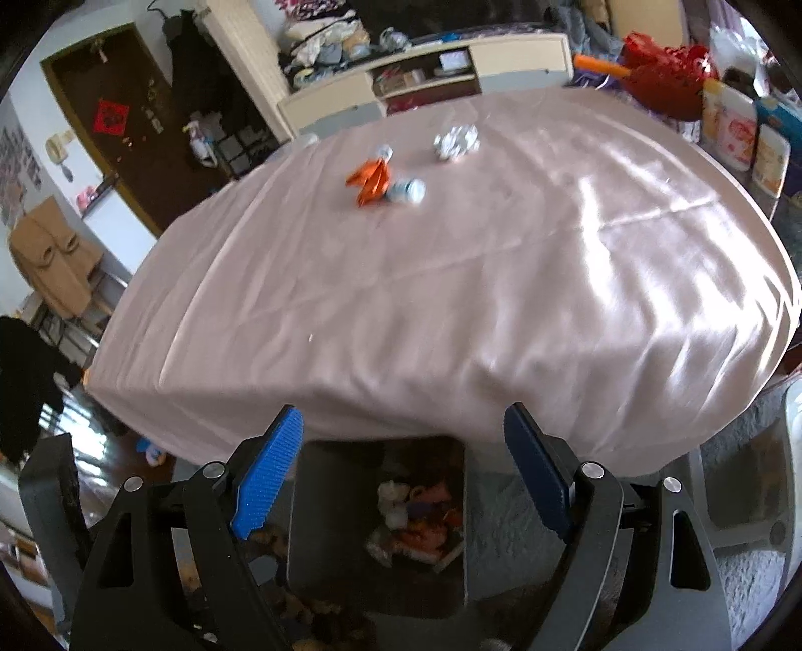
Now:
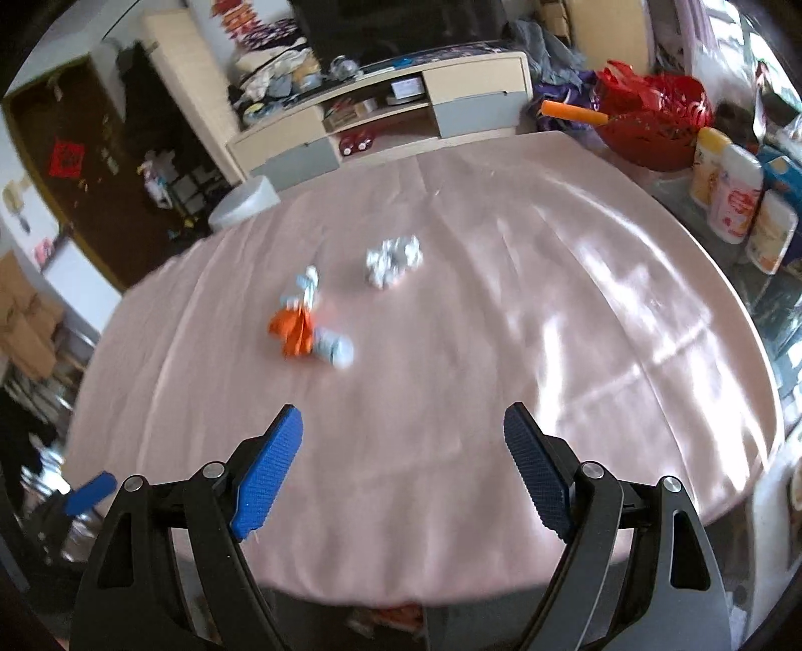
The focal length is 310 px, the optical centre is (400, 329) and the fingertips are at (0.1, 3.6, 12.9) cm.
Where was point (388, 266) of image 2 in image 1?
[452, 144]
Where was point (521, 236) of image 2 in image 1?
[559, 138]
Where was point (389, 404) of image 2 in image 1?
[455, 220]
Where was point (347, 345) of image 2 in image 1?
[420, 184]
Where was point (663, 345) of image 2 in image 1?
[678, 202]
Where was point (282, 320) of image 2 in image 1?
[362, 169]
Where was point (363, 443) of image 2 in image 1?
[432, 244]
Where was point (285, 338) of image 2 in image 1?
[364, 182]
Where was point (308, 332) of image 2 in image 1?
[385, 178]
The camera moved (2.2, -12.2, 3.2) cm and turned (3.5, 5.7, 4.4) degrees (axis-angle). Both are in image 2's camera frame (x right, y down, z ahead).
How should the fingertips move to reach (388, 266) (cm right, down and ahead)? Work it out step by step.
Same point in image 1: (452, 144)
Lens distortion: too large to triangulate
Depth ≈ 25.2 cm
Right of the camera = (x - centre x) × depth / focal length = (388 - 400) × 25.2 / 310 = -1.0 cm
Down from the camera = (y - centre y) × depth / focal length = (266 - 329) × 25.2 / 310 = -5.1 cm
From the fingertips = (right, down, depth) - fingertips = (-1.0, -5.1, 25.2) - (0.1, 3.6, 12.9) = (-1.1, -8.7, 12.3) cm
Between the fingers? no
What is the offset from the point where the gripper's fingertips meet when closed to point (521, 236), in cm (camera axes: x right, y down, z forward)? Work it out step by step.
Same point in image 1: (559, 138)
Lens distortion: too large to triangulate
Depth ≈ 25.7 cm
Right of the camera ≈ 11.0 cm
Down from the camera ≈ -8.5 cm
From the fingertips = (right, down, depth) - fingertips = (11.0, -8.5, 25.7) - (0.1, 3.6, 12.9) = (10.9, -12.1, 12.8) cm
Between the fingers? no
